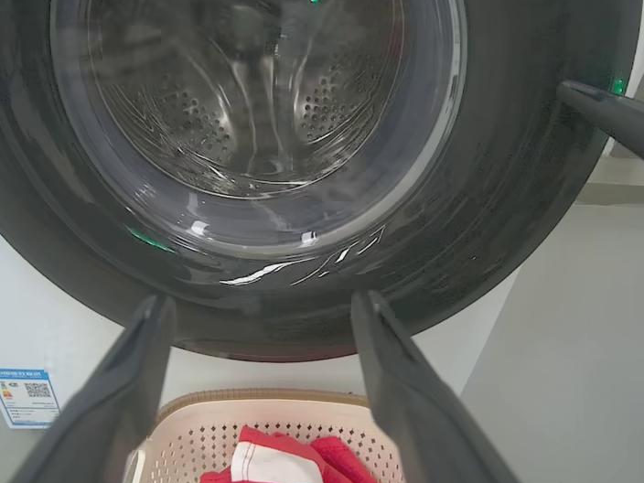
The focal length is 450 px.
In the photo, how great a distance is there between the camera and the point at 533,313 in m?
0.887

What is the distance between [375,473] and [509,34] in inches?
17.57

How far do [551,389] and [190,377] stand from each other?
1.914 feet

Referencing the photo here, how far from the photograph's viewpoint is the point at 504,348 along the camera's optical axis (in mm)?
785

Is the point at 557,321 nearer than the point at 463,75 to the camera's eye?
No

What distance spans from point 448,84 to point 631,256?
3.432 feet

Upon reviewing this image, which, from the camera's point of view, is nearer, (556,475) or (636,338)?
(556,475)

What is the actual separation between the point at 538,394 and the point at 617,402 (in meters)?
0.140

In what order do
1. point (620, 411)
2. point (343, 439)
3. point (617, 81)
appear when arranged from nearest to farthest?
point (617, 81) < point (343, 439) < point (620, 411)

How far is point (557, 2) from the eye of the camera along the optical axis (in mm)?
310

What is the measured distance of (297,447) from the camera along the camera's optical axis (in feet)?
1.435

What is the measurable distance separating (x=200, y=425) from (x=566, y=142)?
0.407 metres

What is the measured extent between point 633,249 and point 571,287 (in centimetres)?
34.3

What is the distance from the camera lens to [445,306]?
407 millimetres

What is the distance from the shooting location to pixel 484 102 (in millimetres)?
358

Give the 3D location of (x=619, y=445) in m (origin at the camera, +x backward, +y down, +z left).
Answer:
(-0.664, 0.300, -0.436)

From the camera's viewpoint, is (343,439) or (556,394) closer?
(343,439)

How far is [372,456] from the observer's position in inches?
19.40

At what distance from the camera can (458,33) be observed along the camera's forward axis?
0.341 meters

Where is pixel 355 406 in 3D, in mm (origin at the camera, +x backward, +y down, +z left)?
(-470, 176, -36)

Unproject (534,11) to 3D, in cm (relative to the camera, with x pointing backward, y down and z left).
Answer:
(-31.8, -15.7, -14.5)

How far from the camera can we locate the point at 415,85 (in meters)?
0.373

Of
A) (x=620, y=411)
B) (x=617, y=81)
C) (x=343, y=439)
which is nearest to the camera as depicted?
(x=617, y=81)
